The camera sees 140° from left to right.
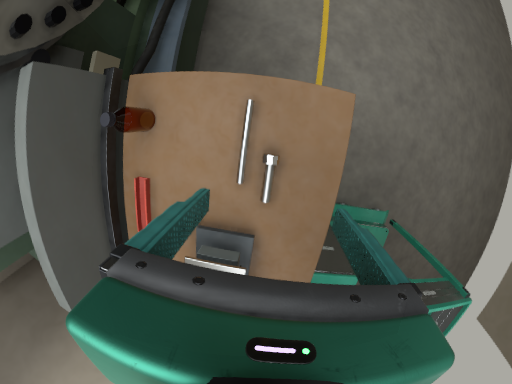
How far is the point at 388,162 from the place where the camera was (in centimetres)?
126.2

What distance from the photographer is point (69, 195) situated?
0.350 m

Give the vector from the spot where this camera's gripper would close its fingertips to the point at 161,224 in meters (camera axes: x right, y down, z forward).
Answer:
(-0.076, 0.003, -0.086)

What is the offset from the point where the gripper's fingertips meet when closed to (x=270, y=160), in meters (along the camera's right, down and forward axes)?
(0.012, -0.081, 0.205)

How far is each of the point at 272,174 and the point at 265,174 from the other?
1.5cm

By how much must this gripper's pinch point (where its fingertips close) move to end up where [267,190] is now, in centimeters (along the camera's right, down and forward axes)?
(0.8, -2.1, 23.8)

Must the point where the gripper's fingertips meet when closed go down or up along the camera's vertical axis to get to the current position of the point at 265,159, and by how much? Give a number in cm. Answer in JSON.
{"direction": "up", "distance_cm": 8.3}

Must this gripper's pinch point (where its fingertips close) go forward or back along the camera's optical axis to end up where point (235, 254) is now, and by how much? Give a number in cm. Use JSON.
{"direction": "forward", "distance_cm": 23.5}

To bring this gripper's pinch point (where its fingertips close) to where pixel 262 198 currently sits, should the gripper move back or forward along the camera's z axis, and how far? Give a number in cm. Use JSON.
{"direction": "forward", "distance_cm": 24.5}

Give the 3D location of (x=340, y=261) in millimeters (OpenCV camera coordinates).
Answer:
(332, 273, 746)

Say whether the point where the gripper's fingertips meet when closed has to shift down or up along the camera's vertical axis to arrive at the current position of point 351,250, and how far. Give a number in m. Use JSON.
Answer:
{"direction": "down", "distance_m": 0.028}

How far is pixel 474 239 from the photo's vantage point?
1356 millimetres

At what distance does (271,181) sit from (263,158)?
0.175 feet

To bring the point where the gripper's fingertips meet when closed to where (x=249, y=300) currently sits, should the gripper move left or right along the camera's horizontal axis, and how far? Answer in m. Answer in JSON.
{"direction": "left", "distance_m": 0.019}

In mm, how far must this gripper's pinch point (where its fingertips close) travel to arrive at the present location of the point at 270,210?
274

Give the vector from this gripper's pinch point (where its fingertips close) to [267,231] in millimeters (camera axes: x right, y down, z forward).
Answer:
(11, 77, 289)

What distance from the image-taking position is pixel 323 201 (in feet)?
1.521

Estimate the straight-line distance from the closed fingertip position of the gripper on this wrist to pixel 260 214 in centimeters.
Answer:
28.0

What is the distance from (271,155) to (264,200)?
0.328 feet

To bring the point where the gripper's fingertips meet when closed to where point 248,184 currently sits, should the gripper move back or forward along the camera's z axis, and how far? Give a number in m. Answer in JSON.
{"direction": "forward", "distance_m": 0.259}
